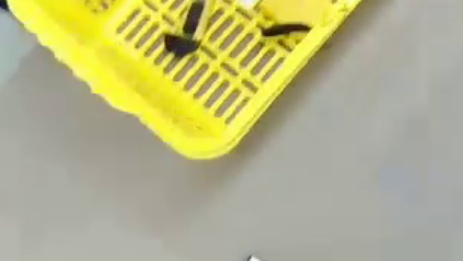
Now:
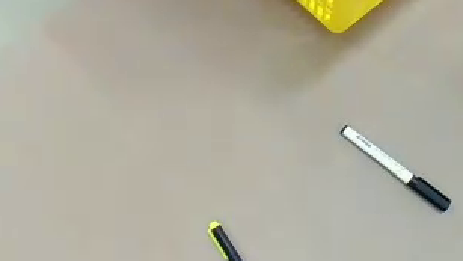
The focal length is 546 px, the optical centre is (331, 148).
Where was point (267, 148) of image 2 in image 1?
out of view
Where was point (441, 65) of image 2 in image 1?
[361, 158]
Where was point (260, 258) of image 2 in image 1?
out of view
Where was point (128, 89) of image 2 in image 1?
[26, 235]
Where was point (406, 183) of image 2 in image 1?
out of view
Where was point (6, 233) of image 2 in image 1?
out of view
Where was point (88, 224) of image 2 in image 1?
out of view
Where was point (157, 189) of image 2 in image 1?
out of view
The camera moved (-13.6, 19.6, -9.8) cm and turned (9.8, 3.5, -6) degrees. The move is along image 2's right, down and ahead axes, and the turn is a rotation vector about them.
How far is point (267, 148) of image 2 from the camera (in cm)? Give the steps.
Match in image 1: out of view, so can't triangulate
Depth: about 55.2 cm
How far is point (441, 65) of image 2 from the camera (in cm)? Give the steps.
Match in image 1: (361, 158)
Lens distortion: small
Without the rotation = (361, 158) rotated by (-9.8, -3.5, 6) degrees = (322, 254)
Shift in y = 254 - 65 = 189 px
Pixels from centre = 254 - 148 = 106 px
Depth = (focal length * move down - pixels from centre * move ahead) / shift = (546 * 19.6 - 106 * (-9.8)) / 189 = (10701.6 - (-1038.8)) / 189 = 11740.4 / 189 = 62.1 cm
